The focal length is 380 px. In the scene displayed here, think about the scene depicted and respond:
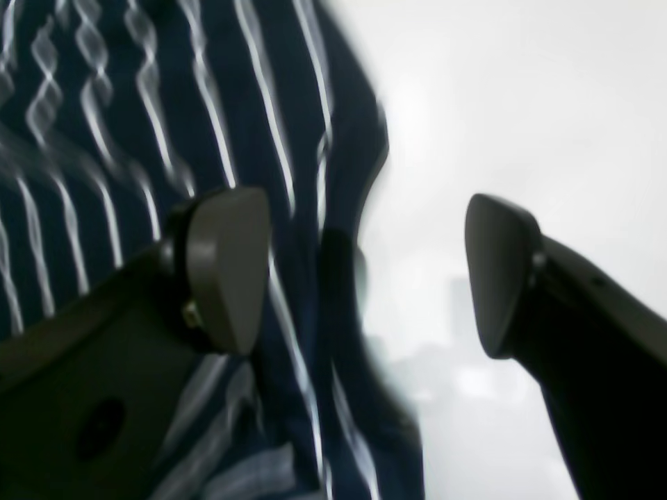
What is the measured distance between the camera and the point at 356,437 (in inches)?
7.31

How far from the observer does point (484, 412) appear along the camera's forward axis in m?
0.169

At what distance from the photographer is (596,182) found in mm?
149

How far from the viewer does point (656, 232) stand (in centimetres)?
14.4

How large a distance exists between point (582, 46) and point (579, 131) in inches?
1.33

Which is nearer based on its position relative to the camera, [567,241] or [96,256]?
[567,241]

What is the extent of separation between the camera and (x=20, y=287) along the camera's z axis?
241 mm

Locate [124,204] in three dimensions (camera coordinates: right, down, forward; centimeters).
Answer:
(-11.2, -2.4, 21.4)

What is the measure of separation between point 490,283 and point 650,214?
0.352ft

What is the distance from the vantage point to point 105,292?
0.073 meters

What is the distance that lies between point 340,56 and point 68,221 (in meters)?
0.176

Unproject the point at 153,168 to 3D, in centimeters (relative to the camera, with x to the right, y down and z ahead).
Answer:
(-9.3, -4.3, 20.6)

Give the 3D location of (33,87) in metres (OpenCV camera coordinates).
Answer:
(-0.169, -0.092, 0.226)

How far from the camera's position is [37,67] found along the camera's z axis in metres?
0.224

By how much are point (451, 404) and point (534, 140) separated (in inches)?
4.85

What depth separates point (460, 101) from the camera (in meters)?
0.161

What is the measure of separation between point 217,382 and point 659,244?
8.21 inches

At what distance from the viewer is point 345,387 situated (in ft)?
0.607

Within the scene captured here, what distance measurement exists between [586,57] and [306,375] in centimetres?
18.5

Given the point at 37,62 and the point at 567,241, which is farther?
the point at 37,62

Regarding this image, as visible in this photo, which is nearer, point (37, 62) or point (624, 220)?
point (624, 220)
